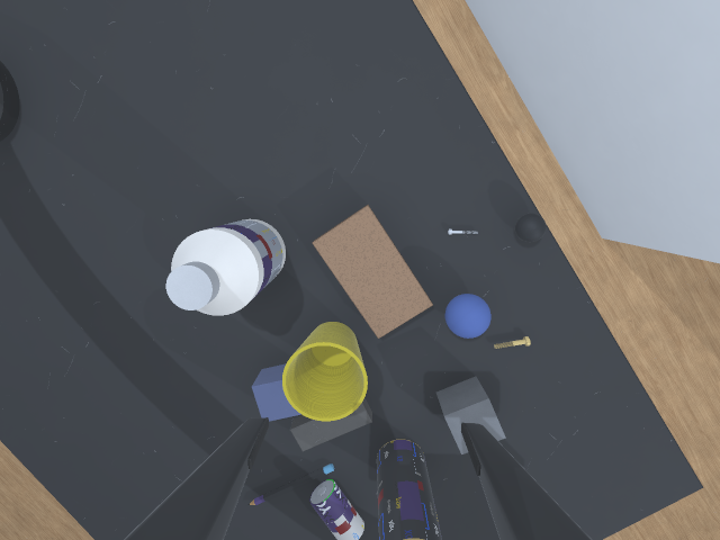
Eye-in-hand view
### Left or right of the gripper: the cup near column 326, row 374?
left

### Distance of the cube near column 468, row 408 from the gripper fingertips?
10.1 in

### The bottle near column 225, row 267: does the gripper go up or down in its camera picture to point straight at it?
up

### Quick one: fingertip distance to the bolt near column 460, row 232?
10.6 in

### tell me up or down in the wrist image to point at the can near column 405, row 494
down

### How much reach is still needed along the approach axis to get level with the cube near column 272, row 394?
8.3 in

